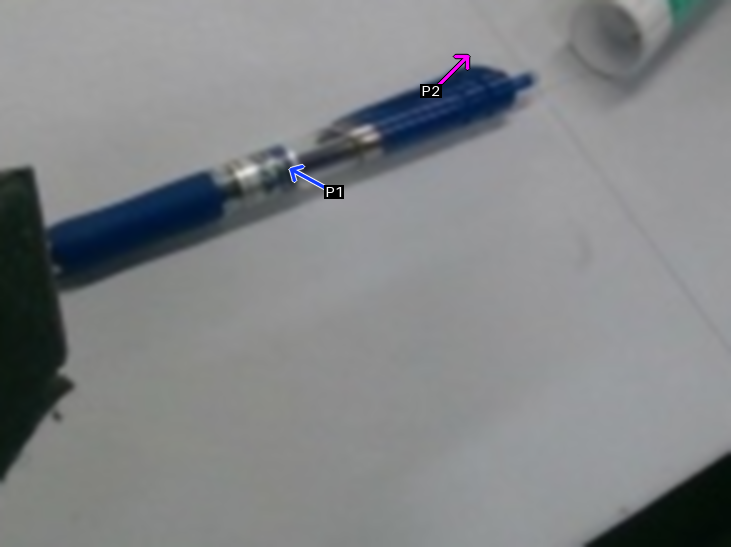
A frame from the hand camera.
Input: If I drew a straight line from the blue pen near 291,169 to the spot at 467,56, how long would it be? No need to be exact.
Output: approx. 0.07 m
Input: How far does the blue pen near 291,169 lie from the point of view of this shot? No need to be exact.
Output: approx. 0.20 m
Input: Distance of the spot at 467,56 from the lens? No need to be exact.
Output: approx. 0.24 m
